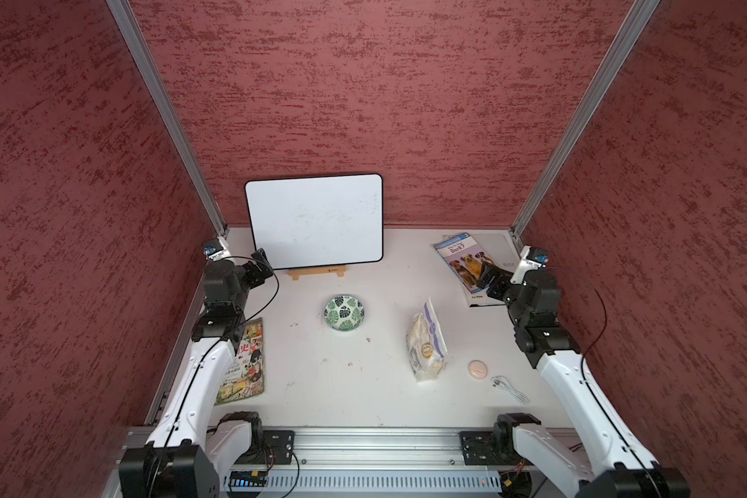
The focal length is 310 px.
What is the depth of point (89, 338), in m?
0.652
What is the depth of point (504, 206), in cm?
119.8
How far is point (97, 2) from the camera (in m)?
0.689
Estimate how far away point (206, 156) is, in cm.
103.4
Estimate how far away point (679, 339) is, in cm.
64.9
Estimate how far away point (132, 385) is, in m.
0.782
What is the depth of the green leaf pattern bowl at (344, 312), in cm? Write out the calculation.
Edge pixels: (323, 312), (364, 312)
Physical span ≈ 12.6 cm
Span in the image = 364 - 323 = 41 px
Distance = focal length · physical span / span in the image = 310 · 12.6 / 41 = 95.3 cm
